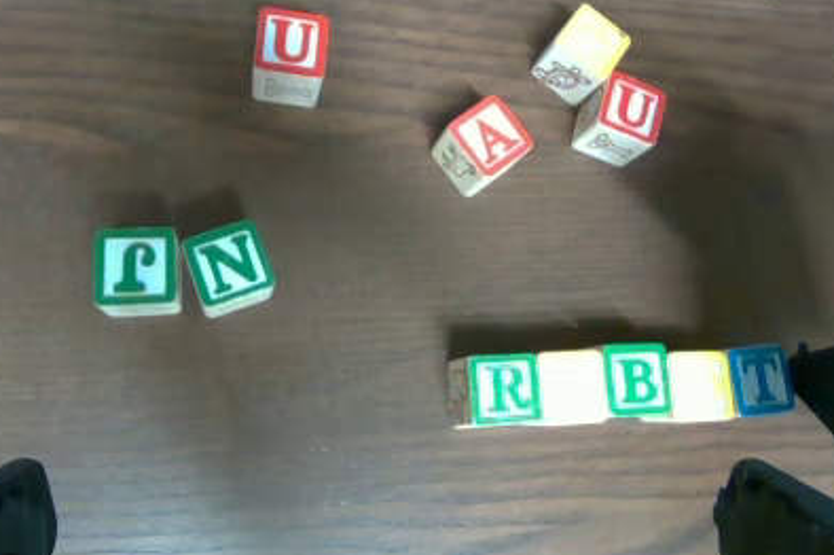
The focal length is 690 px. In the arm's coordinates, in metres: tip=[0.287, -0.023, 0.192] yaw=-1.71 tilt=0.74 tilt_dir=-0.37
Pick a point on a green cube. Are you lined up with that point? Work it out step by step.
Green cube: at (227, 253)
Going straight down, the gripper lands at: (277, 459)
Gap right in the image ≈ -0.025 m
Gap up in the image ≈ 0.078 m
Image right, in the arm's axes = (cos(yaw), sin(yaw)) = (cos(-1.71), sin(-1.71)) = (-0.139, -0.990)
Image up, in the arm's axes = (-sin(yaw), cos(yaw)) = (0.990, -0.139)
Move = gap right × image right + gap up × image up = -0.025 × (-0.139, -0.990) + 0.078 × (0.990, -0.139) = (0.081, 0.014) m
Goal = tip + move = (0.287, -0.023) + (0.081, 0.014) = (0.368, -0.009) m
Length of the move = √(0.081² + 0.014²) = 0.082 m
Lined up (within 0.02 m)? 0.082 ≥ 0.02, so no
